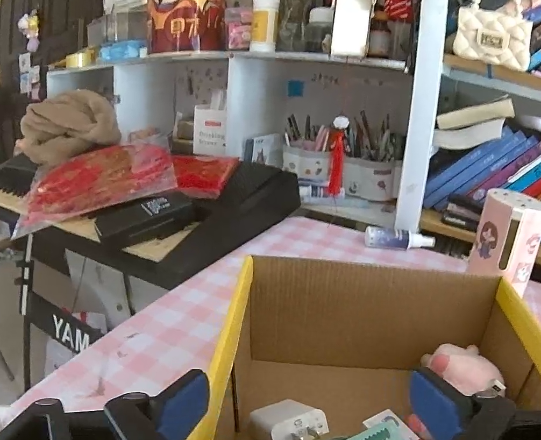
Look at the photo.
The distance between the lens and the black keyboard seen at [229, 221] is 64 cm.
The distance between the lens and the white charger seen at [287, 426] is 25 cm.
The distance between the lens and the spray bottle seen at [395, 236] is 63 cm.
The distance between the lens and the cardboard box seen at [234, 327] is 26 cm.
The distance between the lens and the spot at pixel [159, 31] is 85 cm.
